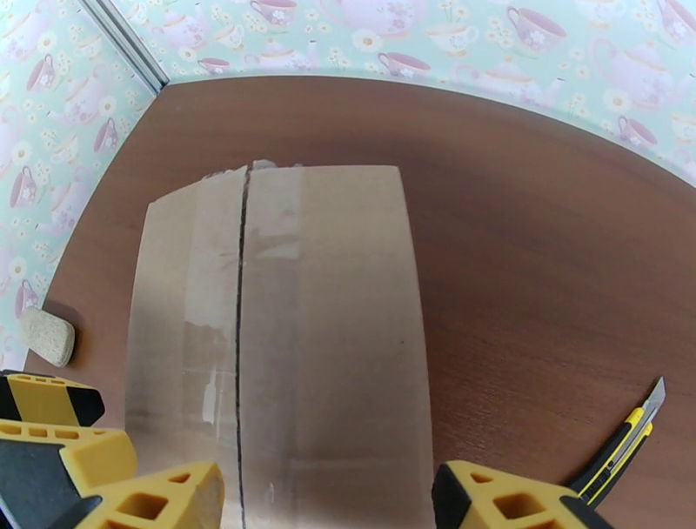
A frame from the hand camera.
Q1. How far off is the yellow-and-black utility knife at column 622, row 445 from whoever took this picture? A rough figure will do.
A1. 202 millimetres or so.

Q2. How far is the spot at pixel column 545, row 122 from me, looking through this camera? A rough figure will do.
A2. Depth: 324 millimetres.

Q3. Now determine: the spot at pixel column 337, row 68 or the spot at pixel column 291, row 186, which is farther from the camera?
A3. The spot at pixel column 337, row 68, by depth.

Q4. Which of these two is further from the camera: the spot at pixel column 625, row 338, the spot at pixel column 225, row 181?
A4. The spot at pixel column 625, row 338, by depth.

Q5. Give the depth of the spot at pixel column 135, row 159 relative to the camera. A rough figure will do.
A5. Depth: 460 millimetres.

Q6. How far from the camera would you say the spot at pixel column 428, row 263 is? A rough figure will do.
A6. 305 millimetres from the camera.

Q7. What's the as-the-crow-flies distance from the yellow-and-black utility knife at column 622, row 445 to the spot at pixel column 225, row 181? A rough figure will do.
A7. Looks like 340 millimetres.

